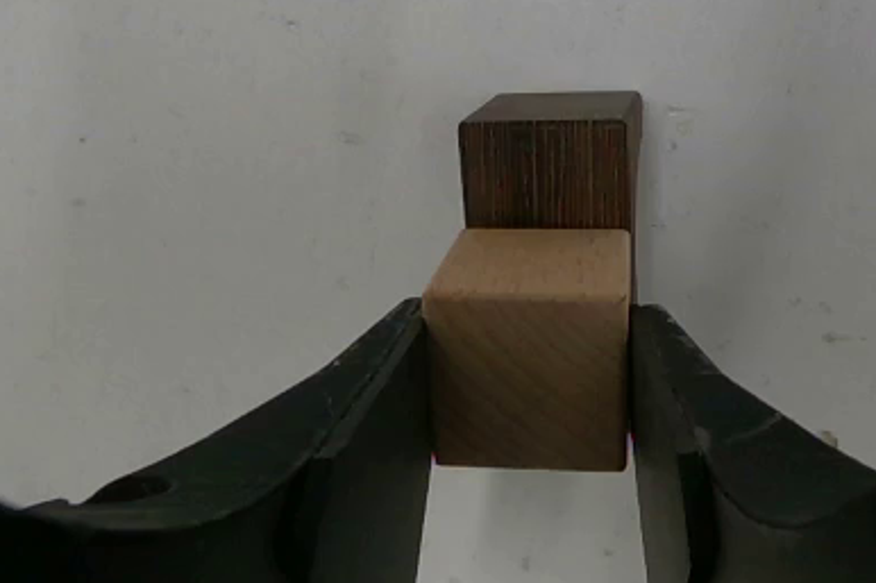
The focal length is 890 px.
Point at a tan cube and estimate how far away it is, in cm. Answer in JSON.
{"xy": [525, 307], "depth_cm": 12.7}
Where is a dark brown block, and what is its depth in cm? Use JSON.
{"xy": [550, 159], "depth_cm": 14.9}
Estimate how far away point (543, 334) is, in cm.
12.7
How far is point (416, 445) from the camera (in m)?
0.124
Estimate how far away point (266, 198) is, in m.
0.194
